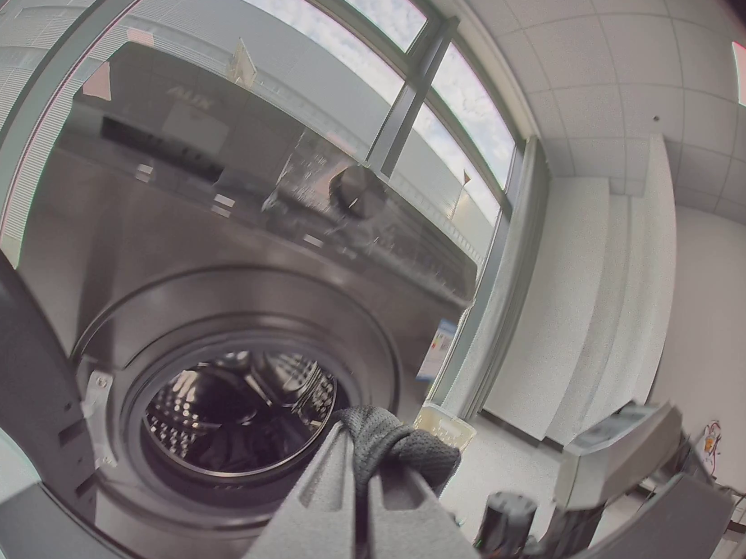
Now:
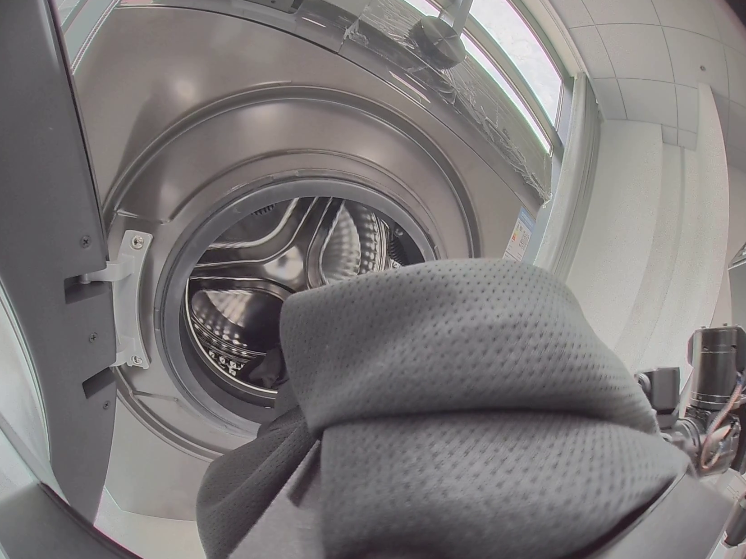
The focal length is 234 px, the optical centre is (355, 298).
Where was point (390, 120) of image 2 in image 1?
[306, 280]
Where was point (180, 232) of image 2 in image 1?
[134, 378]
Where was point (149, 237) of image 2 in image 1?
[110, 379]
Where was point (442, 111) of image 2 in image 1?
[357, 263]
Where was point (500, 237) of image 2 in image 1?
[417, 352]
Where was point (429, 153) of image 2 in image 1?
[344, 301]
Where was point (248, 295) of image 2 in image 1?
[197, 376]
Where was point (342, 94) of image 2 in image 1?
[261, 264]
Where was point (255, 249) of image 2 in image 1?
hidden
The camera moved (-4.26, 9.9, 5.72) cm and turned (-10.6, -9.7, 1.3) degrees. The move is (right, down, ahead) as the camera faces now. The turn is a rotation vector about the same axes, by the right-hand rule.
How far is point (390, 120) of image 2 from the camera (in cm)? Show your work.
Match in image 1: (306, 280)
Lens distortion: too large to triangulate
Estimated depth ≈ 17.9 cm
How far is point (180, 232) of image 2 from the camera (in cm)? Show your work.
Match in image 1: (134, 378)
Lens distortion: too large to triangulate
Estimated depth ≈ 15.3 cm
